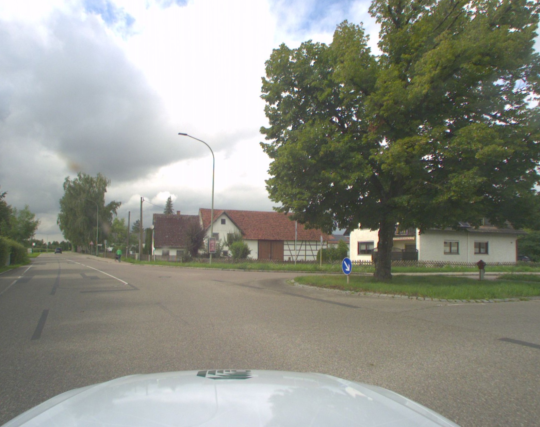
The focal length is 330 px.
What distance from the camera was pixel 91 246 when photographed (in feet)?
225

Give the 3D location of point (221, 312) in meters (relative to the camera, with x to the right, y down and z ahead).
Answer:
(-1.16, 2.25, 7.39)

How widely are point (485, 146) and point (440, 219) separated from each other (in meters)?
3.07

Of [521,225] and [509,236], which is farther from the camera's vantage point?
[509,236]

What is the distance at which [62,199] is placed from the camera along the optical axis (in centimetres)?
7172

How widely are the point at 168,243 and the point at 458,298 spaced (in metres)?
41.3

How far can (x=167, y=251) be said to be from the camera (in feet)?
151

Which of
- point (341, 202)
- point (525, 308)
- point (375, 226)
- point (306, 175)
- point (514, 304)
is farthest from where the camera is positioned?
point (375, 226)

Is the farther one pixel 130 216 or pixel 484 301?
pixel 130 216

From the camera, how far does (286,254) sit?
174ft

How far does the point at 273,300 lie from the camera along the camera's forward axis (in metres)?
9.31

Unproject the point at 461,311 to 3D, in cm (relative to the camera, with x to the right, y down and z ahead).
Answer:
(423, 223, 808)

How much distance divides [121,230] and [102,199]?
9.39 m

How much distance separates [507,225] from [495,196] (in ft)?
4.09

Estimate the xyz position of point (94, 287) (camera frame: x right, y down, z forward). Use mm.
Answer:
(-6955, 2857, 11906)

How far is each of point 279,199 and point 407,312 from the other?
240 inches

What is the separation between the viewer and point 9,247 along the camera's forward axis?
2503cm

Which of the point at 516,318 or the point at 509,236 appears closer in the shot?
the point at 516,318

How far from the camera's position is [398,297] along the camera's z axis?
10.3 m

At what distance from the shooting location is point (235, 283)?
13.9 metres

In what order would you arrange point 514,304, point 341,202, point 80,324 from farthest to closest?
point 341,202 → point 514,304 → point 80,324

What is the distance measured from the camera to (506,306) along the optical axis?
903cm

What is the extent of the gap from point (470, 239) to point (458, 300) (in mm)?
28697
